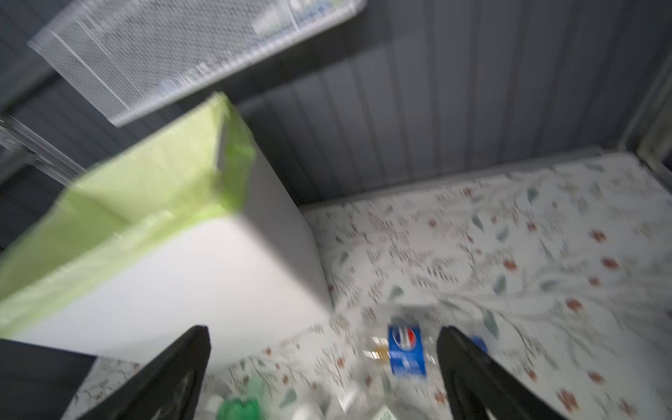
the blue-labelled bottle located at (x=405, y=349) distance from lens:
29.0 centimeters.
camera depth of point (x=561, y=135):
42.1 centimeters.
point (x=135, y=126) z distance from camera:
51.6 centimeters.
